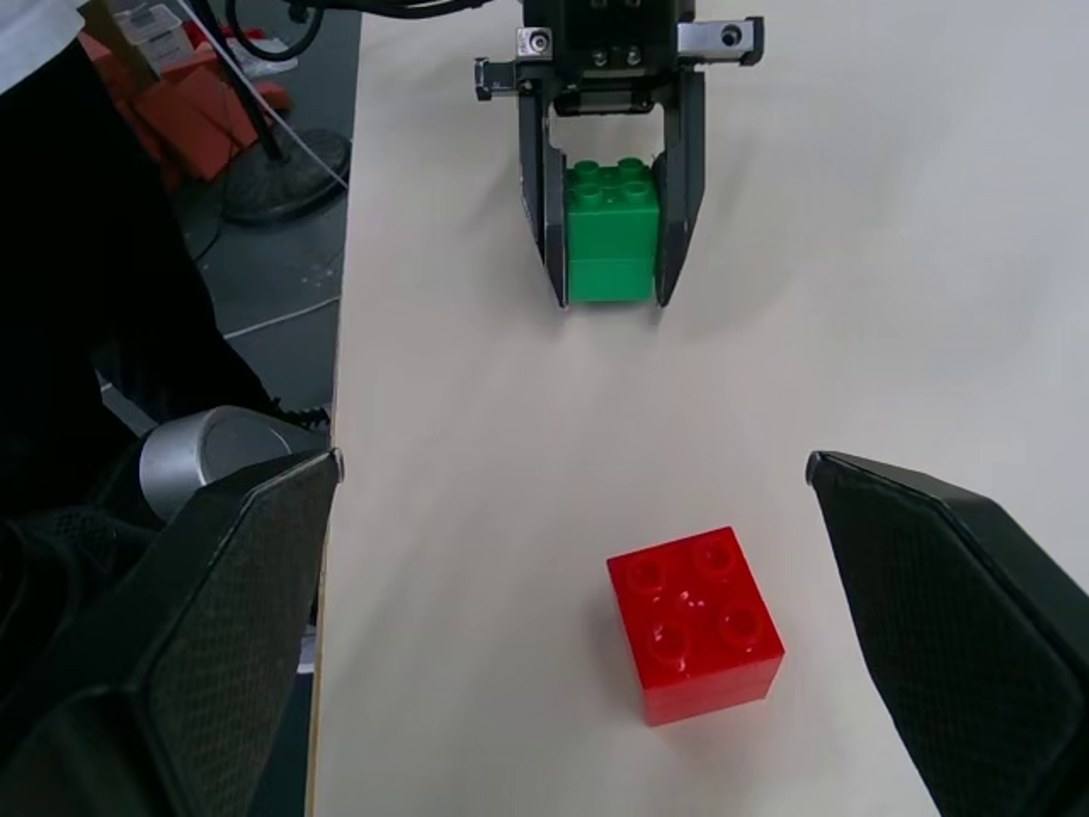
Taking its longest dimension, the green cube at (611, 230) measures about 1.9 inches.
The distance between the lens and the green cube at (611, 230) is 8.7 inches.
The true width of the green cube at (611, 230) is 1.2 inches.
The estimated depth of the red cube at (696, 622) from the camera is 5.5 inches.
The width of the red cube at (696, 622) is 1.2 inches.
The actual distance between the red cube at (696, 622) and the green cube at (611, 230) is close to 5.2 inches.
